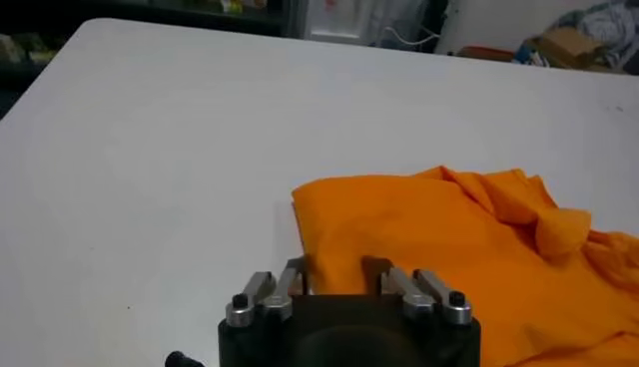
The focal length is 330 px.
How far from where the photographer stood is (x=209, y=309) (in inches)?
8.17

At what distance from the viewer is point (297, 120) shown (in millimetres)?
372

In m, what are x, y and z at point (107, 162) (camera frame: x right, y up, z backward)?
(-0.184, 0.021, -0.278)

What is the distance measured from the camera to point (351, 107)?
41.3 cm

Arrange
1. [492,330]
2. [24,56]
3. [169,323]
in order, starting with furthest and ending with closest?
[24,56], [492,330], [169,323]

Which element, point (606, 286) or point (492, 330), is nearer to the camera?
point (492, 330)

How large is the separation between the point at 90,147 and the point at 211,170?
10.7cm

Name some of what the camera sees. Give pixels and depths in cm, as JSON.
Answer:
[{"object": "shirt", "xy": [449, 239], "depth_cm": 26.2}]

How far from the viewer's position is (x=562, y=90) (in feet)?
1.926

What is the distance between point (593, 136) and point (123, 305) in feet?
2.000

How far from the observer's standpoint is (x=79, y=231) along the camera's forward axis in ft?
0.750

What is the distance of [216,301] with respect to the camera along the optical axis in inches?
8.35

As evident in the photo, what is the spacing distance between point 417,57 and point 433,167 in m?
0.303

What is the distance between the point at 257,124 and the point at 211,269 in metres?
0.177

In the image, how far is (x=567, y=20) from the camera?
206.4 cm

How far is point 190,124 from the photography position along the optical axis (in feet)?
1.091

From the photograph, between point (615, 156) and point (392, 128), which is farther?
point (615, 156)

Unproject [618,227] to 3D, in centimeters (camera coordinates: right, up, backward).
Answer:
(30.7, -4.3, -33.7)
